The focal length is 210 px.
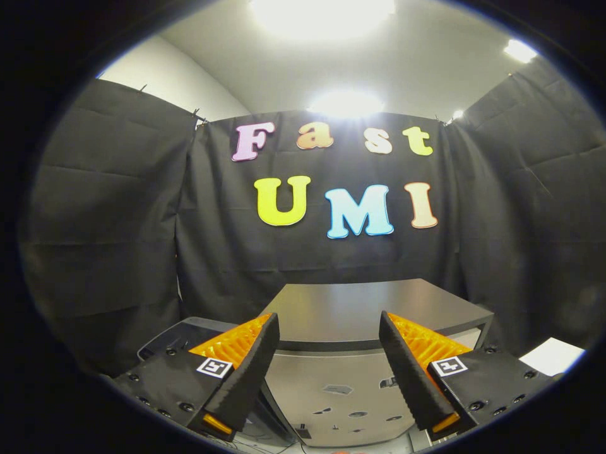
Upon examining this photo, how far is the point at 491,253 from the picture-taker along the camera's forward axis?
68.2cm

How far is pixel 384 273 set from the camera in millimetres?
1000

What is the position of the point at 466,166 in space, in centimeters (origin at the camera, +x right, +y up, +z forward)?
(91.2, 42.4, 86.5)

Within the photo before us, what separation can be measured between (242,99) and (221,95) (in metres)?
0.669

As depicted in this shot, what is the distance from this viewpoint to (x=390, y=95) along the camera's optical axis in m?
2.092

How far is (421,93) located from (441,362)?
317.8cm

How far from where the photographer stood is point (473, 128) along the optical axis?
2.473ft

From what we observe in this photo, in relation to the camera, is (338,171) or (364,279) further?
(338,171)

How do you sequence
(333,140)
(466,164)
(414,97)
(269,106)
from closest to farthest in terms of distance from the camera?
1. (466,164)
2. (333,140)
3. (414,97)
4. (269,106)

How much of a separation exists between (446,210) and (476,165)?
36.7 centimetres

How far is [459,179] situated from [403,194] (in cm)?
39.0

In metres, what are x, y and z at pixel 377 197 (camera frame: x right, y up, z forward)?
(0.402, 0.193, 1.072)

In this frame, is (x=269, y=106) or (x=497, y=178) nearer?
(x=497, y=178)

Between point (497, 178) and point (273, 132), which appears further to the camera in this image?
point (273, 132)

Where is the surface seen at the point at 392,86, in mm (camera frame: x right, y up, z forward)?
(1051, 2146, 1903)

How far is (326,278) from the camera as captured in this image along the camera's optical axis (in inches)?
41.34

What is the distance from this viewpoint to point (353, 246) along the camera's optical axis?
106.4 centimetres

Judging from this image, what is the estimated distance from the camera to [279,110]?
8.882 ft

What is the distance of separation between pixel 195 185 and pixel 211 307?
2.645 ft

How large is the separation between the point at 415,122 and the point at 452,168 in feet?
1.558

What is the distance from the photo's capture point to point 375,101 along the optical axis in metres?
2.304

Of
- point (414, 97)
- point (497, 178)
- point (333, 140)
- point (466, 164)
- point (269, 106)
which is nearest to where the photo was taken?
point (497, 178)

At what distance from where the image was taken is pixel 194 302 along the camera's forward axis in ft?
3.172
